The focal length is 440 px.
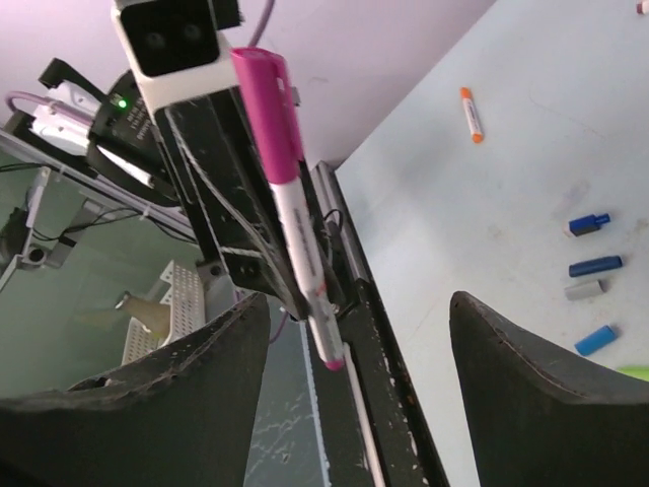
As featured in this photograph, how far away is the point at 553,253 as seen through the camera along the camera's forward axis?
0.404 m

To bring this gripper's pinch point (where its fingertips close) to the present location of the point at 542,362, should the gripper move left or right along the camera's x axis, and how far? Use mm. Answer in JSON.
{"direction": "right", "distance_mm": 29}

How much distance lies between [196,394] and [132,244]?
51.78 inches

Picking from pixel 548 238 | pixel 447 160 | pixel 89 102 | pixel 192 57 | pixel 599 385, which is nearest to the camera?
pixel 599 385

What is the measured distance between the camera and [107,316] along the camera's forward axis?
1.474 meters

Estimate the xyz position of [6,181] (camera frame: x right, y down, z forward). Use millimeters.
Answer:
(-601, -118, 874)

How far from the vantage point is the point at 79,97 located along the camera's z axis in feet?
1.489

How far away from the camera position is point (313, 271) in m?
0.164

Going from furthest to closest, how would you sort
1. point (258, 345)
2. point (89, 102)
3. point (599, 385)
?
point (89, 102) → point (258, 345) → point (599, 385)

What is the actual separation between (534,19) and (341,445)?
2.043ft

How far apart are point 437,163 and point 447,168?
0.087ft

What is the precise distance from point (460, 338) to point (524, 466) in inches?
1.98

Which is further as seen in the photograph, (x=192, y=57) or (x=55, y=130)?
(x=55, y=130)

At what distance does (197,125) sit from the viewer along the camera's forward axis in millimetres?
211

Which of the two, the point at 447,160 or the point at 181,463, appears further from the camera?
the point at 447,160

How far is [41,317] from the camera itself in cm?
138.4

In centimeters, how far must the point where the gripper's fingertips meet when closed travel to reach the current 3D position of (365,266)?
48.4

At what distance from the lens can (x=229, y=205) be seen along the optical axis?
0.674 feet

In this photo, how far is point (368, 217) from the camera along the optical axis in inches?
26.73

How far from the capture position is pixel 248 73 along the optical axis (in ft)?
0.394

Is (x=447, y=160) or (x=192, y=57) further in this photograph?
(x=447, y=160)

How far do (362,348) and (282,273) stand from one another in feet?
1.273

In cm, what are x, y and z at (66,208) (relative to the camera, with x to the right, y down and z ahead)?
(-49.3, -6.7, 87.6)

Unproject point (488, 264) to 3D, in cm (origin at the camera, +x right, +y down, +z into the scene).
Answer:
(17.7, 2.3, 45.9)

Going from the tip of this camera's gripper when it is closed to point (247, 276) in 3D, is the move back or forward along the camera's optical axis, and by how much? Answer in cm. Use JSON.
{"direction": "forward", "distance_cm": 8.0}

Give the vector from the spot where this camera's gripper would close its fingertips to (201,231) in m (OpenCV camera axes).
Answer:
(-0.078, -0.024, 0.095)

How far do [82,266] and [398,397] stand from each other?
47.49 inches
